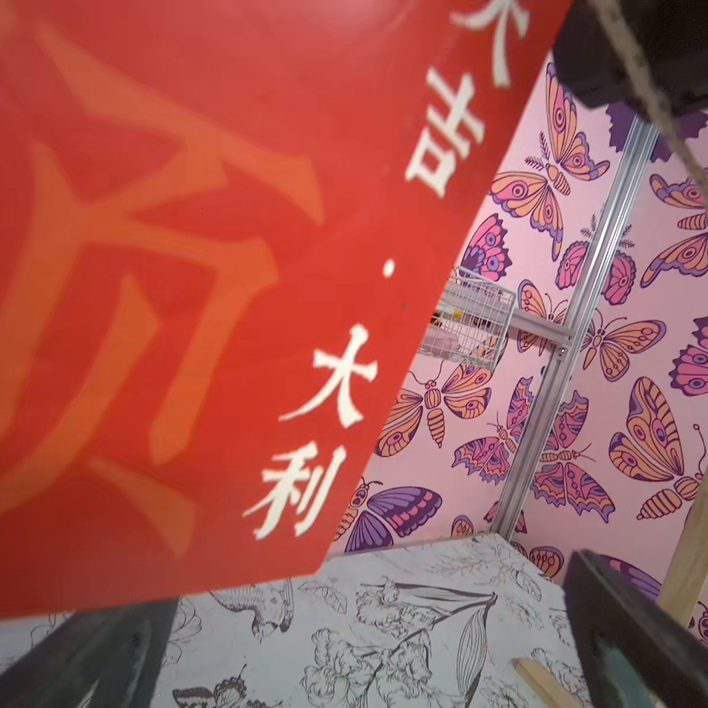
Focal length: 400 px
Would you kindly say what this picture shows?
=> It shows a red sheet with Chinese characters held close to the camera, in front of a butterfly-patterned wall and above a surface with black-and-white botanical drawings.
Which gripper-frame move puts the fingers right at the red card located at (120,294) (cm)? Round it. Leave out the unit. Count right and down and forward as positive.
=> -4, -7, -1
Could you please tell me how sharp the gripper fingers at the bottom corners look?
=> They look blurry and out of focus.
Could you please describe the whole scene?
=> A large red sheet with white and orange Chinese characters fills much of the left side of the view, close to the camera. Behind it are pink walls patterned with colourful butterflies, a metal frame post and a small white wire basket. Below is a white surface printed with black line drawings of plants and insects, and two dark gripper fingers show at the bottom corners.
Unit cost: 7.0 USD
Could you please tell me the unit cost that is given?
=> The unit cost given is 7.0 USD.
